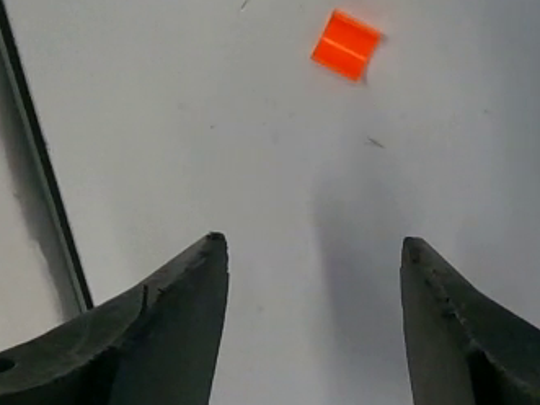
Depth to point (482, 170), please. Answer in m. Roughly 0.198 metres.
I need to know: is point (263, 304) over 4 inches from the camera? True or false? True.
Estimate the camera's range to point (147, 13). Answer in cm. Roughly 20.0 centimetres.
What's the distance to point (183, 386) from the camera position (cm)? Roughly 11.4 centimetres.
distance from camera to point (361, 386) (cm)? Roughly 23.6 centimetres.
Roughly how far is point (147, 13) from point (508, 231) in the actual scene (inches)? Roughly 5.3 inches.
